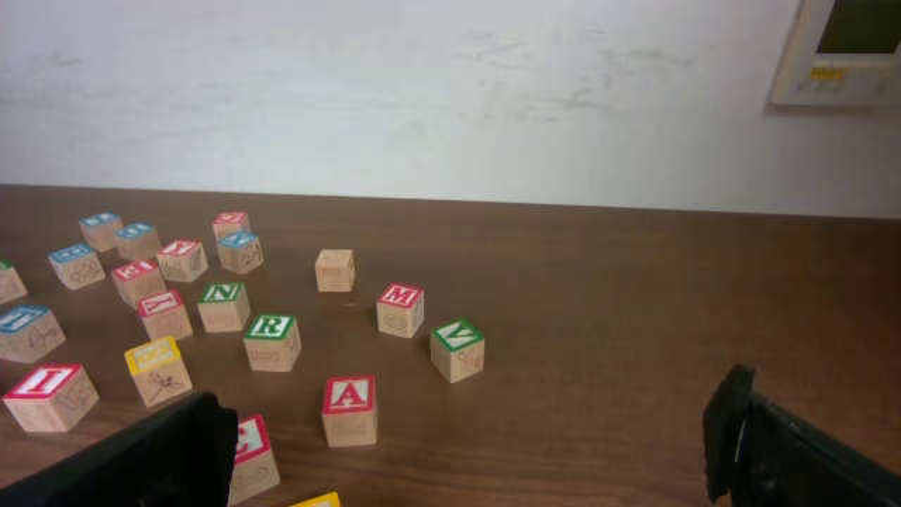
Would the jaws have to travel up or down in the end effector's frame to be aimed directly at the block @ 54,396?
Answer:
down
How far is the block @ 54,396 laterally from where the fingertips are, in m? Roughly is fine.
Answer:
0.25 metres left
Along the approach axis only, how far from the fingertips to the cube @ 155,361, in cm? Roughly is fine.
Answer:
18 centimetres
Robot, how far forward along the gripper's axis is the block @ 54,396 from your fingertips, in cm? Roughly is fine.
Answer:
15 centimetres
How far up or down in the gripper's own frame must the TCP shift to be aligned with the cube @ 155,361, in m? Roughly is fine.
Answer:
0.12 metres down
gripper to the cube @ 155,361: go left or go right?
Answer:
left
